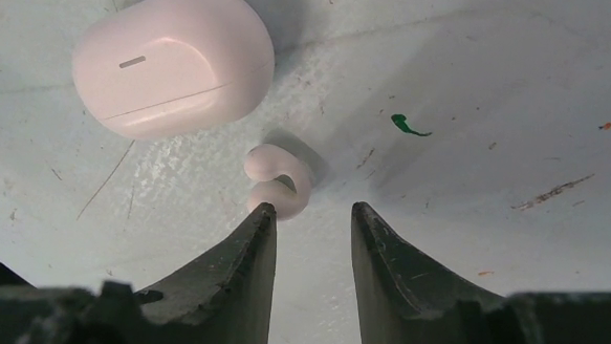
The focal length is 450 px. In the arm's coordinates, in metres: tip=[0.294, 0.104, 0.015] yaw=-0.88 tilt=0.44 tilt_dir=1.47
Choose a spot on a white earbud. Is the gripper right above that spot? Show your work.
White earbud: at (271, 163)
Going straight down, the gripper lands at: (322, 190)
Offset right in the picture ≈ -0.015 m
Offset up in the picture ≈ 0.013 m
Picture right, in the arm's axes = (cos(yaw), sin(yaw)) = (cos(-0.88), sin(-0.88)) = (0.637, -0.771)
Picture up, in the arm's axes = (-sin(yaw), cos(yaw)) = (0.771, 0.637)
Move = offset right × picture right + offset up × picture up = -0.015 × (0.637, -0.771) + 0.013 × (0.771, 0.637) = (0.000, 0.020) m
Goal = tip + move = (0.294, 0.104) + (0.000, 0.020) = (0.294, 0.124) m
Length of the move = √(0.000² + 0.020²) = 0.02000 m
Lined up (within 0.02 m)? 0.02000 ≥ 0.02, so no
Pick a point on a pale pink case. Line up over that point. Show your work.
Pale pink case: at (172, 61)
Going straight down, the gripper lands at: (322, 190)
Offset right in the picture ≈ -0.033 m
Offset up in the picture ≈ 0.053 m
Picture right, in the arm's axes = (cos(yaw), sin(yaw)) = (cos(-0.88), sin(-0.88)) = (0.637, -0.771)
Picture up, in the arm's axes = (-sin(yaw), cos(yaw)) = (0.771, 0.637)
Move = offset right × picture right + offset up × picture up = -0.033 × (0.637, -0.771) + 0.053 × (0.771, 0.637) = (0.020, 0.059) m
Goal = tip + move = (0.294, 0.104) + (0.020, 0.059) = (0.314, 0.163) m
Length of the move = √(0.020² + 0.059²) = 0.062 m
Lined up before moving (within 0.02 m)? 0.062 ≥ 0.02, so no
